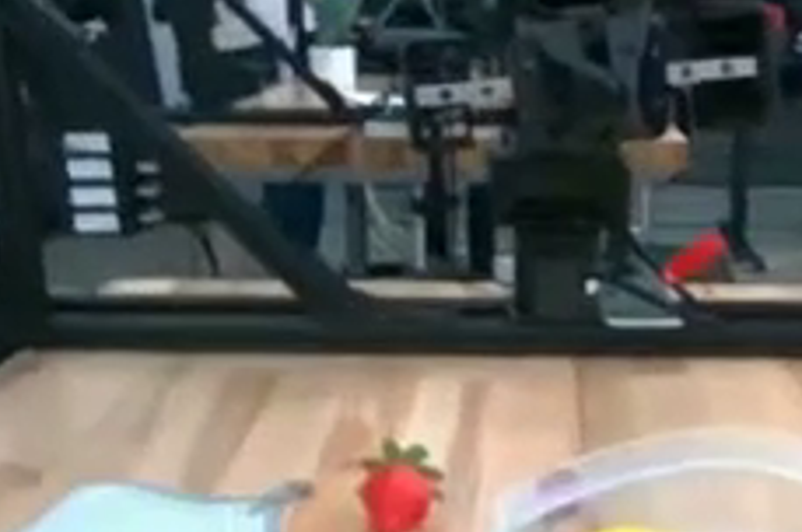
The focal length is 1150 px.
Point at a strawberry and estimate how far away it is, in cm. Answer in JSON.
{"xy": [397, 474], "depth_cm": 51.7}
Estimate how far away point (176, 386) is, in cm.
69.4
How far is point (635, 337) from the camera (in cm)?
75.6
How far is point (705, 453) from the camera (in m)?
0.517
